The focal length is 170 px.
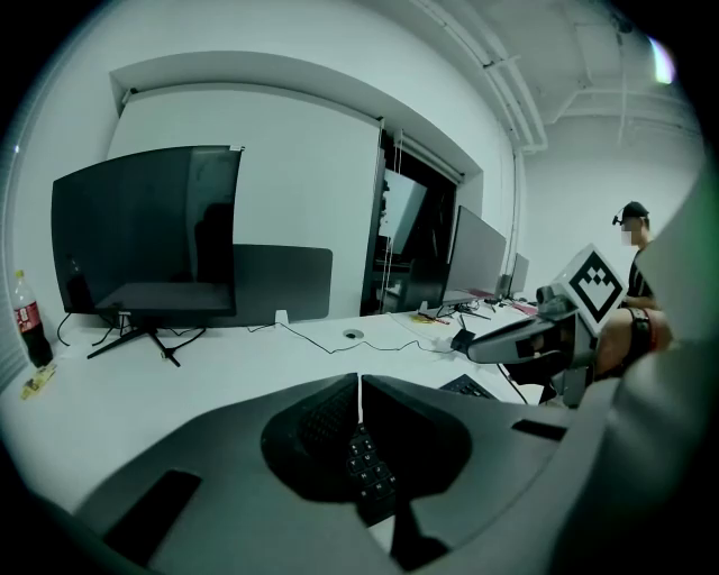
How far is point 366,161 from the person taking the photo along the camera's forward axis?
28.32 inches

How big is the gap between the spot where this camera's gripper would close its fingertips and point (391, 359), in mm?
344

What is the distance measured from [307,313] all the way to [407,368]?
1.150 ft

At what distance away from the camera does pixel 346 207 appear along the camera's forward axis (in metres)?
0.731

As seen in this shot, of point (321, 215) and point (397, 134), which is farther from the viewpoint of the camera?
point (397, 134)

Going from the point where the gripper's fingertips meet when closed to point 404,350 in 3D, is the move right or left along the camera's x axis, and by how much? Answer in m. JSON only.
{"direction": "right", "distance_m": 0.124}

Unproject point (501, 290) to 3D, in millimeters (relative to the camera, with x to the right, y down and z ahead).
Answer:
(1388, 7, 1372)

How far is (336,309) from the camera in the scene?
2.736 feet

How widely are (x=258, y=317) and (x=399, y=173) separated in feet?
3.728

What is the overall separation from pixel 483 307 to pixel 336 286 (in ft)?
3.120

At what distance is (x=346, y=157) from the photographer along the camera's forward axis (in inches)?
26.21

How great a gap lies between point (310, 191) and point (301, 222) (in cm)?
13.9

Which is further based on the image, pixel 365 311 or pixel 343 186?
pixel 365 311

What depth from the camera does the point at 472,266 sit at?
649 millimetres

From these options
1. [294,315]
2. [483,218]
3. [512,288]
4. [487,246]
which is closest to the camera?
[294,315]

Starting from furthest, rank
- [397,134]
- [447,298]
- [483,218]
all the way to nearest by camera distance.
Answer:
[483,218], [397,134], [447,298]

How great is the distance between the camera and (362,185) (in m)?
0.743

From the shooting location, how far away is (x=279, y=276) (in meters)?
0.471

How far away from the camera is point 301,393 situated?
7.6 centimetres

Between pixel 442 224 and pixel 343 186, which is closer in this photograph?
pixel 343 186

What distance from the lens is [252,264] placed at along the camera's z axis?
0.426 meters

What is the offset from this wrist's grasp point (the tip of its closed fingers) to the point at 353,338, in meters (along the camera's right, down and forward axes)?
(-0.025, 0.096, 0.395)

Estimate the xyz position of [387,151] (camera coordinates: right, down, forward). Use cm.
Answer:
(17.0, -84.5, 85.9)

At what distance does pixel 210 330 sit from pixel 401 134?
1.307 metres

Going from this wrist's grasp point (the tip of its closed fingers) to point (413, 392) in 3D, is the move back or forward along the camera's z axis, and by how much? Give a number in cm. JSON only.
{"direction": "back", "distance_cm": 3.3}

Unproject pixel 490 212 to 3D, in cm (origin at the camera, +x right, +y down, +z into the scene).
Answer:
(111.1, -65.2, 115.7)

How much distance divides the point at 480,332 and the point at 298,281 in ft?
2.418
